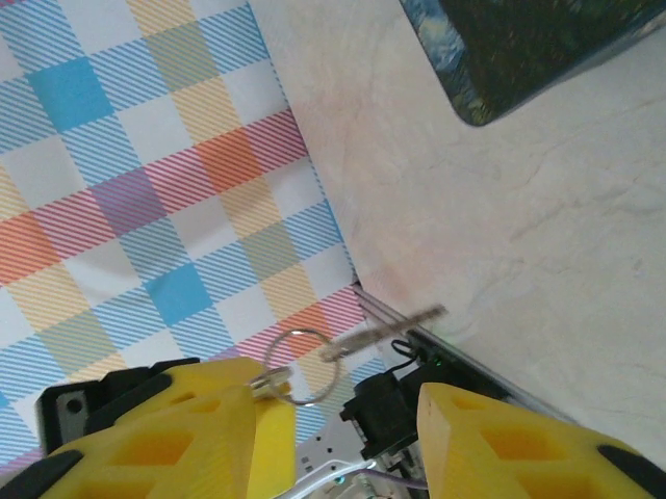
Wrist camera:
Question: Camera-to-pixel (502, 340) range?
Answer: 38.9cm

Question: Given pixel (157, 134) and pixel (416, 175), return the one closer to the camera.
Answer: pixel (416, 175)

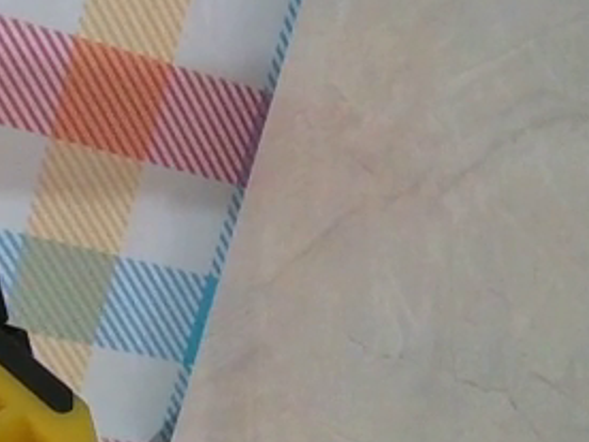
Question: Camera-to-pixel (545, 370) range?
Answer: 35.8cm

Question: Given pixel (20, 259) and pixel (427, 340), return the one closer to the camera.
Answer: pixel (427, 340)

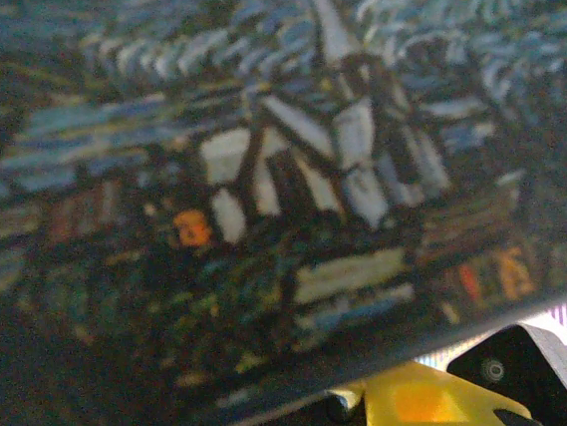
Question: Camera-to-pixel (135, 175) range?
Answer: 4.5cm

